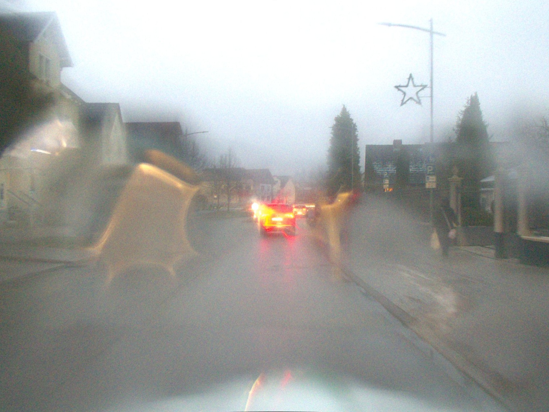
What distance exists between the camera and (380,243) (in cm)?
2206

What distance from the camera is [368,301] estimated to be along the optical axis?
9197 millimetres

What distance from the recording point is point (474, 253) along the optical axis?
16599 millimetres

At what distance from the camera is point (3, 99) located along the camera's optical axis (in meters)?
19.1

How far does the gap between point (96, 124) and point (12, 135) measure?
3070 centimetres

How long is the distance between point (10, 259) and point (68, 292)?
21.8 feet

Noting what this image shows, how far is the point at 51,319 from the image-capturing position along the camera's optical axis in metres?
7.60

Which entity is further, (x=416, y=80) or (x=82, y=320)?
(x=416, y=80)

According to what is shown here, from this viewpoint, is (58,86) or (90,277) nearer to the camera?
(90,277)

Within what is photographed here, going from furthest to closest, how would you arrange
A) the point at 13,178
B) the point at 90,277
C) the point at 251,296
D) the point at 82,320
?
the point at 13,178
the point at 90,277
the point at 251,296
the point at 82,320

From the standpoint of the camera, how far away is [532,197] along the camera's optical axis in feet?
45.1

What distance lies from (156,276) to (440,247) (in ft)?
29.3

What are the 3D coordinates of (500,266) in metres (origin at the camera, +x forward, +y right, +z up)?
(13.22, 5.39, -1.36)

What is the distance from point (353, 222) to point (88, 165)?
93.7ft

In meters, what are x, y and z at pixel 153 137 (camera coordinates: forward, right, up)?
(65.09, -14.18, 7.73)

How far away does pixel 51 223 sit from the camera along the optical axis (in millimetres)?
33389

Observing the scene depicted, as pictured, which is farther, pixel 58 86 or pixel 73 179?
pixel 73 179

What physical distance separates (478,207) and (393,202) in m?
10.3

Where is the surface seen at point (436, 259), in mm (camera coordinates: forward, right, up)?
(16091, 4690, -1477)

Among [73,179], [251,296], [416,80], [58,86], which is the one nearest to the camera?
[251,296]

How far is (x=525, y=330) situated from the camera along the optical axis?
6.58 meters

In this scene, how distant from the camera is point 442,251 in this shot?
16803 millimetres

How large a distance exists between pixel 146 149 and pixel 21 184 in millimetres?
33455
